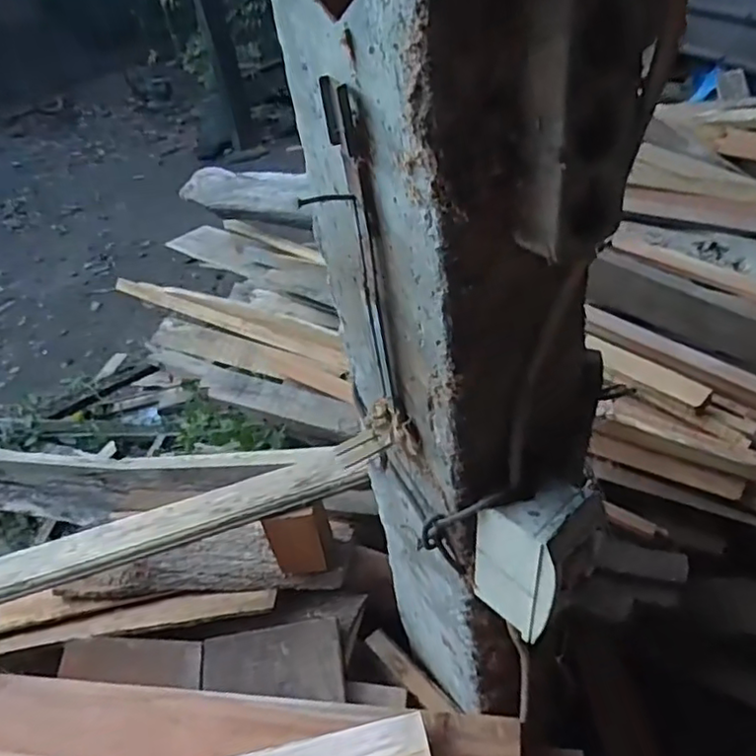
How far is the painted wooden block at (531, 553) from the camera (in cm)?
51.4
